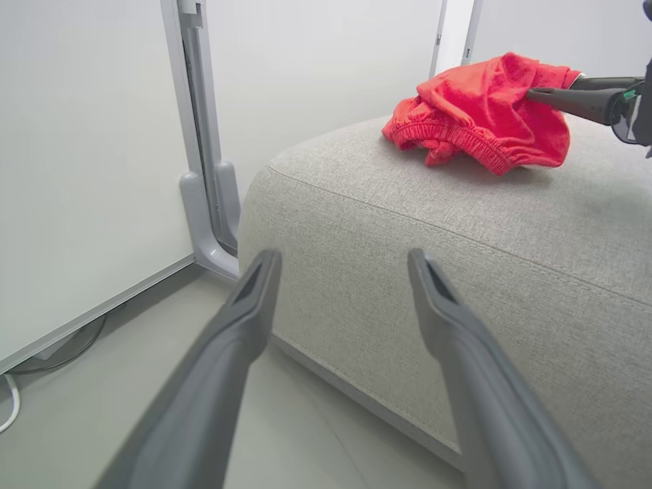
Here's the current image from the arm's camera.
Operator: Tell me which of pixel [145, 55] and pixel [468, 146] sits nearer to the lens. Format: JSON
Robot: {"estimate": "pixel [468, 146]"}
Operator: What distance separates pixel [32, 364] from the camera in millimeters? Format: JSON
Robot: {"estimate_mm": 547}
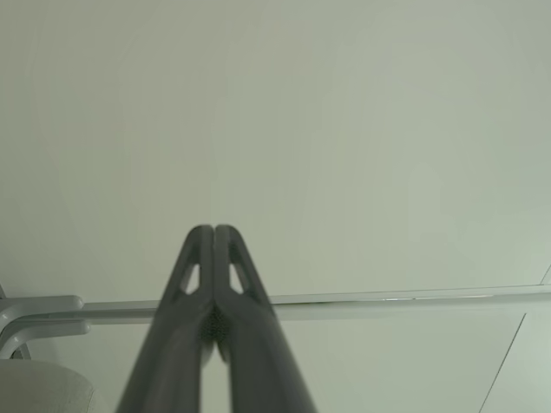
Operator: Tell me which of pixel [407, 33] and pixel [329, 298] sits nearer to the lens. Format: JSON
Robot: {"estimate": "pixel [407, 33]"}
Operator: What distance separates pixel [438, 121] from the camera in millimeters? Format: JSON
Robot: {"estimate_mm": 731}
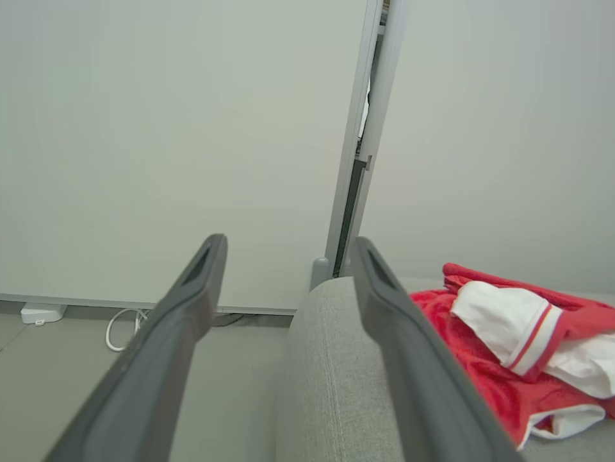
Operator: Tell me which of pixel [549, 129] and pixel [457, 321] sits nearer to the lens. Format: JSON
Robot: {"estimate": "pixel [457, 321]"}
Operator: What distance separates pixel [534, 335] from the camera in millimeters? Format: JSON
Robot: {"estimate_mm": 255}
